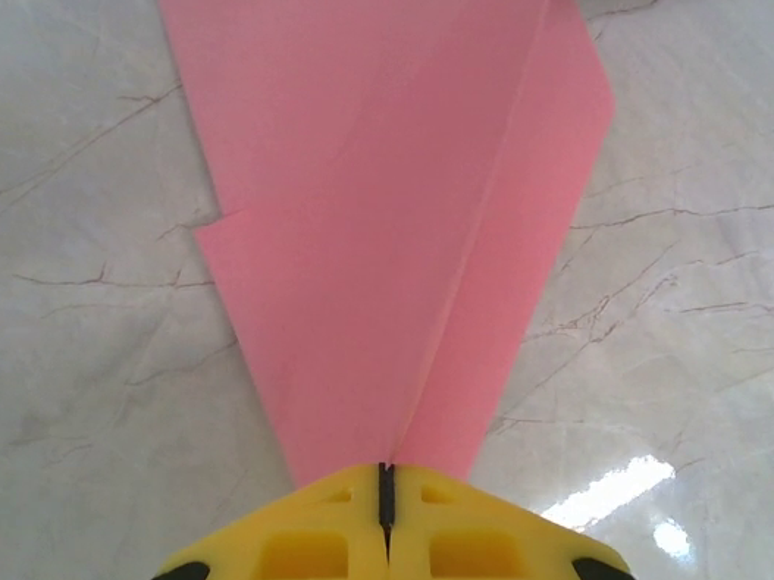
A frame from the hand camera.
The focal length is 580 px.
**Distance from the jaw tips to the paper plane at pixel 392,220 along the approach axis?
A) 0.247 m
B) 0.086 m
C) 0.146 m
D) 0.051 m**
D) 0.051 m

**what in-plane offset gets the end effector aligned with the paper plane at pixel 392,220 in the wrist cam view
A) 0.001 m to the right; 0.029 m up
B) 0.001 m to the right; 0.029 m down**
A) 0.001 m to the right; 0.029 m up

